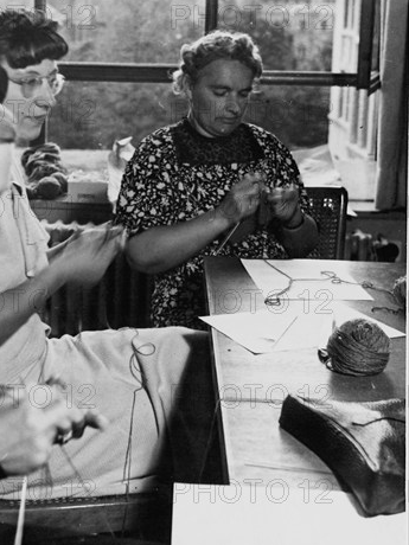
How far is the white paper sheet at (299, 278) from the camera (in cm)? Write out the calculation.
Edge pixels: (242, 260), (372, 300)
True span ≈ 26.2 cm
Span in pixels = √((372 - 242)² + (300 - 260)²) = 136 px
Focal length ≈ 880 px
Distance from the camera = focal length · true span / span in pixels = 880 · 26.2 / 136 = 169.5 cm
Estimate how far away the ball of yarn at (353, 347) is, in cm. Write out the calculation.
Edge pixels: (317, 351), (390, 351)
True span ≈ 10.4 cm
Span in pixels = 390 - 317 = 73 px
Distance from the camera = focal length · true span / span in pixels = 880 · 10.4 / 73 = 125.4 cm
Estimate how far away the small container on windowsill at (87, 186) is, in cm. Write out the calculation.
Edge pixels: (68, 186), (107, 186)
True span ≈ 7.4 cm
Span in pixels = 107 - 68 = 39 px
Distance from the camera = focal length · true span / span in pixels = 880 · 7.4 / 39 = 167.0 cm
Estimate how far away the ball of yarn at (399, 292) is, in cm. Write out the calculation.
Edge pixels: (404, 275), (404, 309)
True span ≈ 6.2 cm
Span in pixels = 309 - 275 = 34 px
Distance from the camera = focal length · true span / span in pixels = 880 · 6.2 / 34 = 160.5 cm
